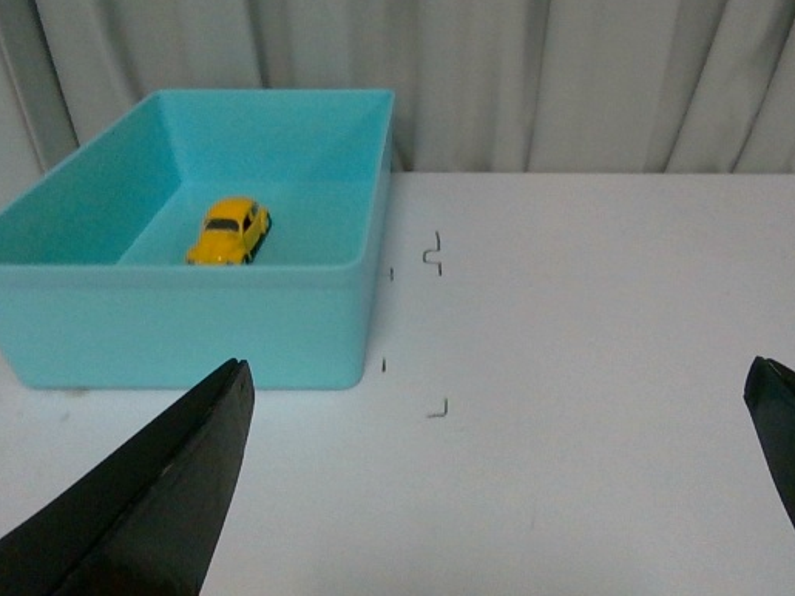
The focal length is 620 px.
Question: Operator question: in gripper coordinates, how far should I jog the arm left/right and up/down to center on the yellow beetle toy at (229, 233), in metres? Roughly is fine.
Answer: The gripper should go 0.17 metres left and 0.18 metres down.

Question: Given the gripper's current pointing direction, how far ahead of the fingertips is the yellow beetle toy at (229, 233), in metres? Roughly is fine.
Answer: About 0.35 metres, forward only.

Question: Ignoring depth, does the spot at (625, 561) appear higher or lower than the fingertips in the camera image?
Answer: The spot at (625, 561) is lower in the camera image.

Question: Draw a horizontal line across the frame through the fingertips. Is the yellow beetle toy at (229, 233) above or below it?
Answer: The yellow beetle toy at (229, 233) appears above the fingertips in the frame.

